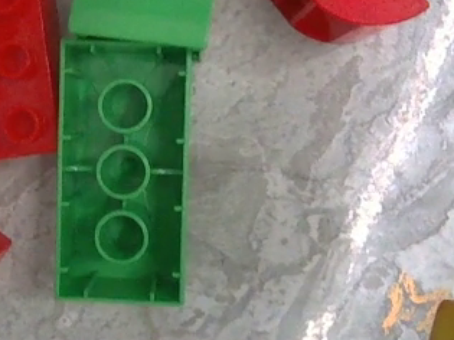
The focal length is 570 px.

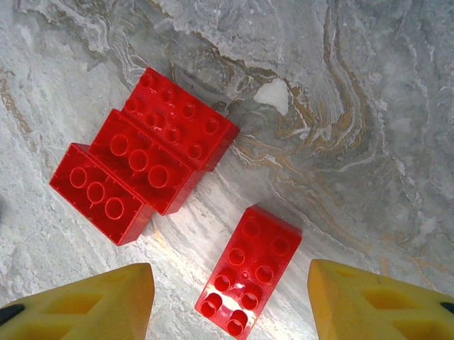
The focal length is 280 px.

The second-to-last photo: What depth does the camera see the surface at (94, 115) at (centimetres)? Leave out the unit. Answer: 14.1
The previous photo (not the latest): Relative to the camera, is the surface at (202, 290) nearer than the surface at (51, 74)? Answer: no
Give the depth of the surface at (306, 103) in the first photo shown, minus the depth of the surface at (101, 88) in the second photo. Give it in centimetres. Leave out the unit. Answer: -3.5
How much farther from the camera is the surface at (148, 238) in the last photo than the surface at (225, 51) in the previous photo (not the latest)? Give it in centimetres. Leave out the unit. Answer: 2.4
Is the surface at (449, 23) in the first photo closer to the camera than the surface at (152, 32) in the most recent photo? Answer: yes
